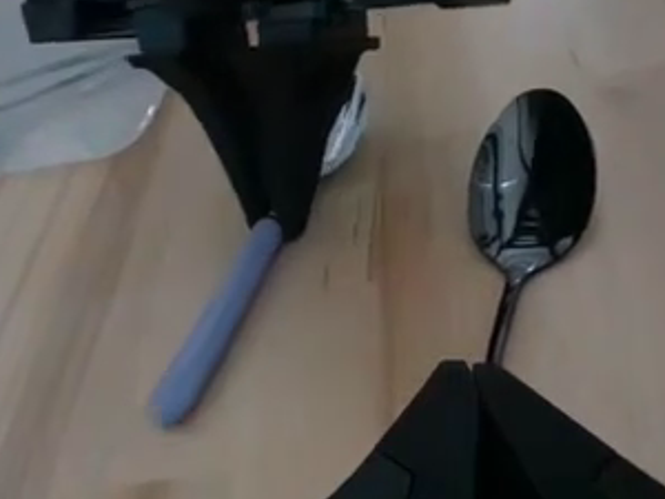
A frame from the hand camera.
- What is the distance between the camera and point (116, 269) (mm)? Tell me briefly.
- From the lens, point (116, 269) is about 302 mm away.
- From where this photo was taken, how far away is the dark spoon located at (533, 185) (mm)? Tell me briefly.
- The dark spoon located at (533, 185) is at a depth of 231 mm.
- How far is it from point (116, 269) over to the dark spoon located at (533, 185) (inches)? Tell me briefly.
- As the crow flies, point (116, 269) to the dark spoon located at (533, 185) is 6.7 in.
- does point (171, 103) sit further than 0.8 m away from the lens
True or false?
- False.
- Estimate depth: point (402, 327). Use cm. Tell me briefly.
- Relative to the camera, point (402, 327) sits at a depth of 23.3 cm.
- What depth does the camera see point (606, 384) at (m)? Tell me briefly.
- The camera sees point (606, 384) at a depth of 0.195 m.
